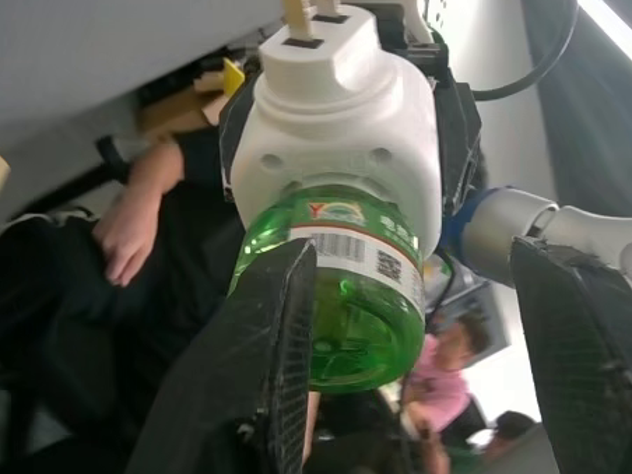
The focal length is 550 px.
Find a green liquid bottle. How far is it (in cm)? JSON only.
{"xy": [371, 301], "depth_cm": 10.4}
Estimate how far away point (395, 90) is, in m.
0.125
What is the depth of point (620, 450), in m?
0.063
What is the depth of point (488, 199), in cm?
38.4
